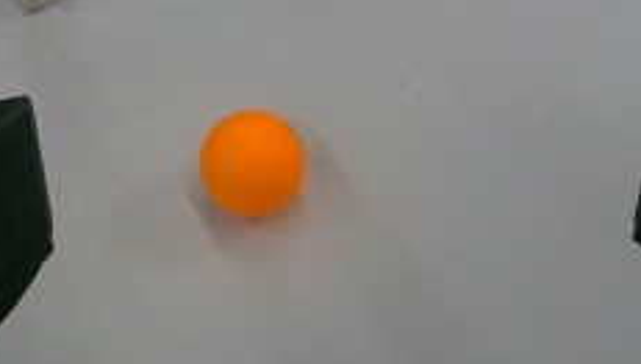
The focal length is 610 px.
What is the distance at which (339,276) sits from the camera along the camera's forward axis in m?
0.227

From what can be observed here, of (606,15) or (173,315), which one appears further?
(606,15)

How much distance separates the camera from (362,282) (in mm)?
225

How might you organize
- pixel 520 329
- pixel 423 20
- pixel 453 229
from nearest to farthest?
pixel 520 329 < pixel 453 229 < pixel 423 20

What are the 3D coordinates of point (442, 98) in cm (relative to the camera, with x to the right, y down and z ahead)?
(5.5, -3.8, 27.3)

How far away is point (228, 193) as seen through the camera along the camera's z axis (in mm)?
218

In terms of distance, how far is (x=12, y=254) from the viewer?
78 millimetres

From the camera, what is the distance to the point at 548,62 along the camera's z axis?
0.286 m

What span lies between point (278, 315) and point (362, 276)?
0.034 metres

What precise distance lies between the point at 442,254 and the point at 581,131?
0.089m

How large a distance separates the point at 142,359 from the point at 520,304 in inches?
5.24

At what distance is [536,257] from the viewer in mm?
231

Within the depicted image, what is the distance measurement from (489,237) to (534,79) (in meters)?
0.089

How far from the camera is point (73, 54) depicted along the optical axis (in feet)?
0.944

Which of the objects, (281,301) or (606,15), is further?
(606,15)

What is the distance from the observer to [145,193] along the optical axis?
245 mm

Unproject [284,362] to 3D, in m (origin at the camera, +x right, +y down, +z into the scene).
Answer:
(-0.012, 0.061, 0.210)

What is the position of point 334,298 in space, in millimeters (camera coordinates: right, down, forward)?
(5, 41, 222)

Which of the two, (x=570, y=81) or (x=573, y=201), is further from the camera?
(x=570, y=81)

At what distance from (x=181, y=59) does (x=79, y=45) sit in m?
0.054

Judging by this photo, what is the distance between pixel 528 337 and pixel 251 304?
0.097m

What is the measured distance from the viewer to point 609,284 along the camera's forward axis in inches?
8.89

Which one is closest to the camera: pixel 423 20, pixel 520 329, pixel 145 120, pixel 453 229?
pixel 520 329
